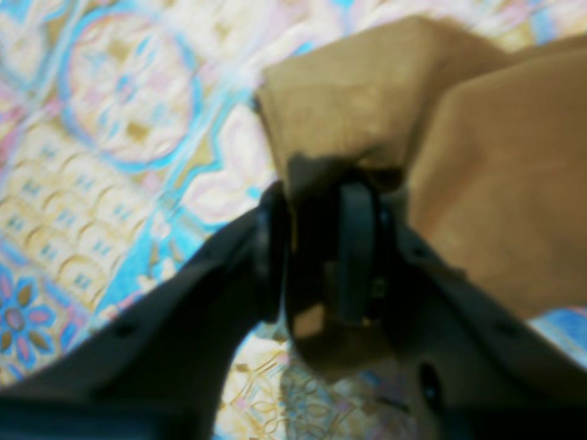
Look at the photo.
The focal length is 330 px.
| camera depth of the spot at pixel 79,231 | 22.1 cm |
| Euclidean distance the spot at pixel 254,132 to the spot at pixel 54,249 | 15.7 cm |
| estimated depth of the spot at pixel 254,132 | 18.1 cm |
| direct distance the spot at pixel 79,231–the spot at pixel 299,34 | 17.9 cm |
